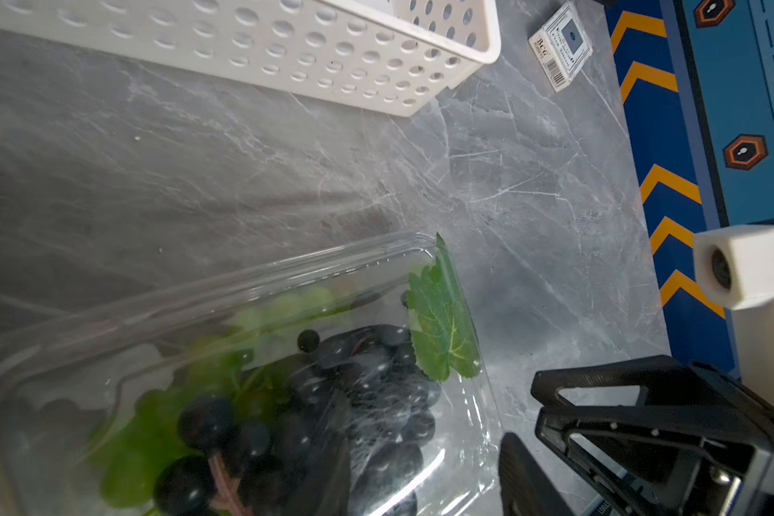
What 3D move, in the hand's own frame, puts the fingertips on the white basket located at x=329, y=39? -> 47 millimeters left; 108 millimeters up; 124 millimeters forward
Is the container located at x=66, y=378 left or right of the gripper, and by how much? -> 147 millimeters left
Along the approach vector, what's the offset from the TCP to the container located at x=66, y=378? -> about 37 millimeters
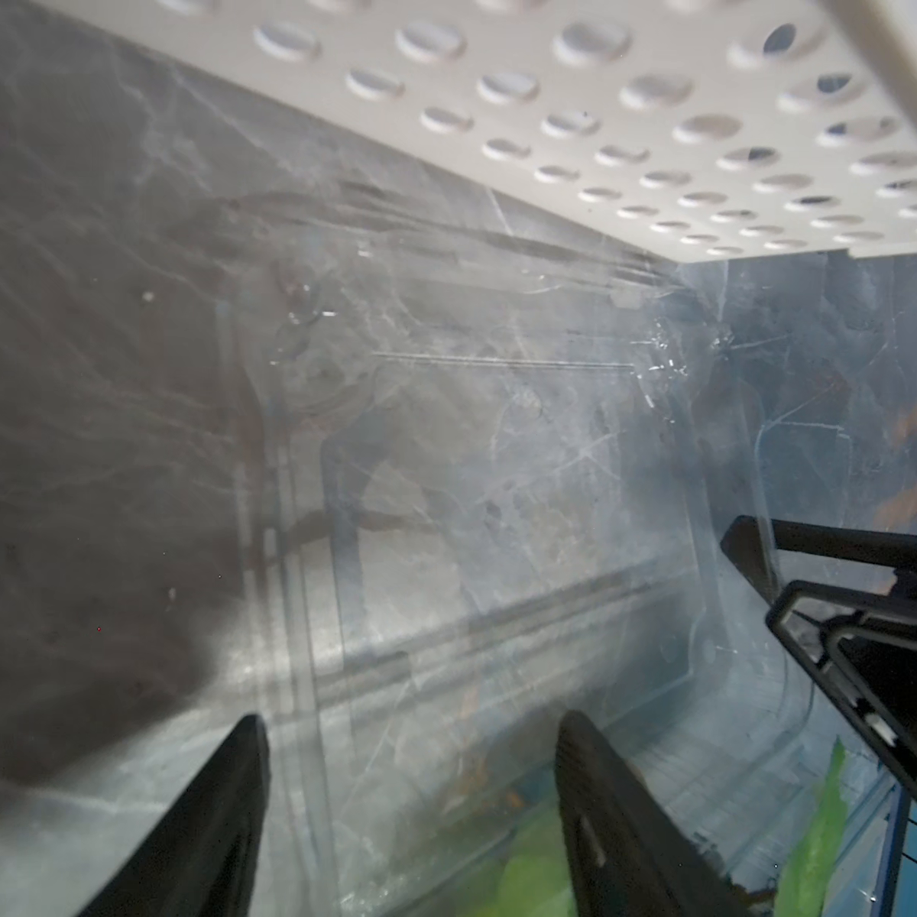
What 3D move, in the hand's own frame, puts the fingertips on the white basket located at x=715, y=128? -> 49 millimeters right; 94 millimeters up; 35 millimeters forward
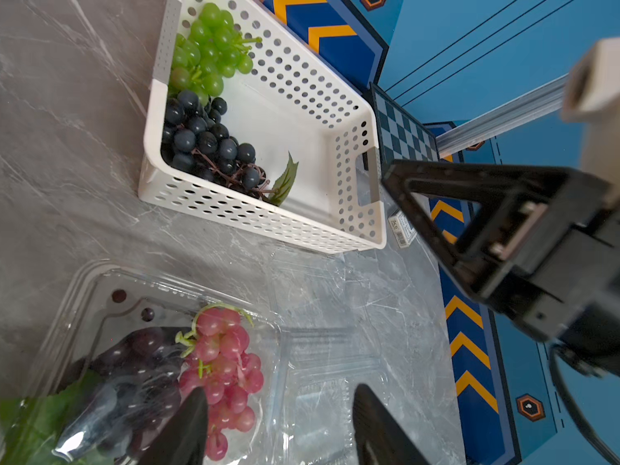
What 3D move, in the hand's own frame, puts the fingertips on the green leaf located at x=281, y=186? -> 1 millimeter left; 5 millimeters up; 229 millimeters forward
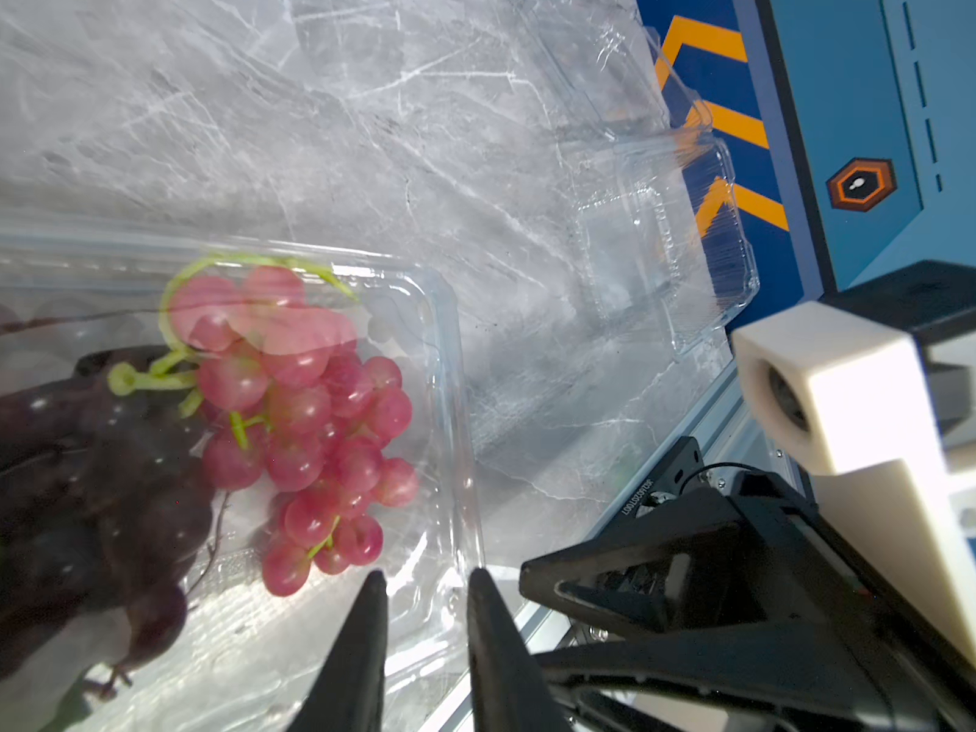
What 3D move, in the hand's own frame, puts the fingertips on the container located at x=43, y=257? -> 134 millimeters left; 54 millimeters up; 79 millimeters forward
